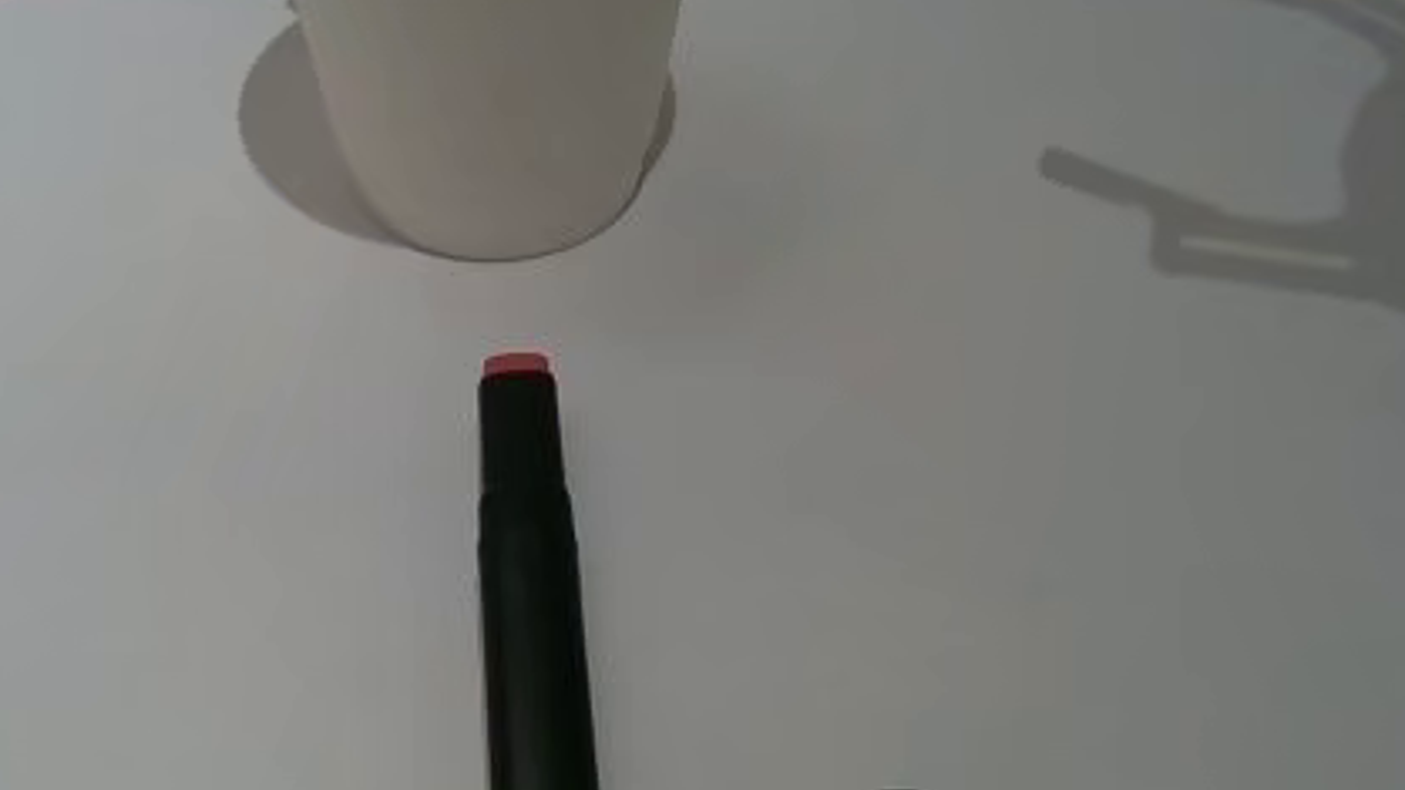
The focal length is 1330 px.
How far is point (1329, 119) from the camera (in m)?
0.290
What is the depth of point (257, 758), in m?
0.200
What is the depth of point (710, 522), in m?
0.227
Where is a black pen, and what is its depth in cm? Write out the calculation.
Position in the image: (546, 747)
Opposite edges: (489, 750), (593, 746)
Size in pixels = √((593 - 489)² + (750 - 746)²) = 104 px
Physical size ≈ 1.5 cm
Distance = focal length × physical size / size in pixels = 1330 × 1.5 / 104 = 19.2 cm
